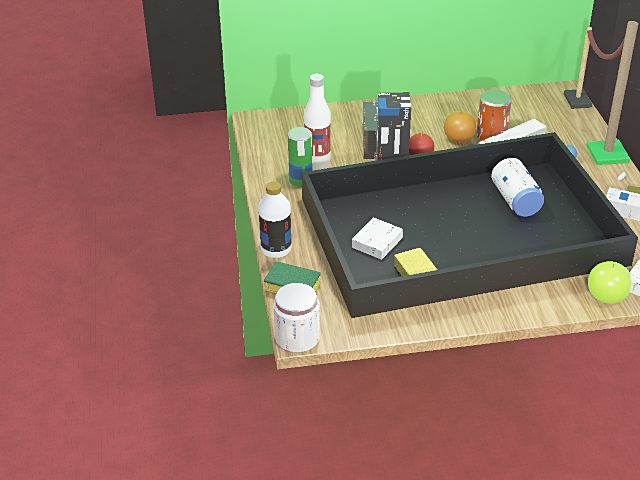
The depth of the point at (31, 448) is 294cm.
The jar at (517, 187) is at a depth of 229cm.
Looking through the camera, the box at (393, 125) is about 235cm away.
In camera coordinates, the bottle at (275, 222) has a depth of 217cm.
The point at (507, 100) lies at roughly 249cm from the camera.
The camera is separated from the point at (407, 182) by 241cm.
Of the point at (348, 114) and the point at (326, 333), the one sitting further away is the point at (348, 114).
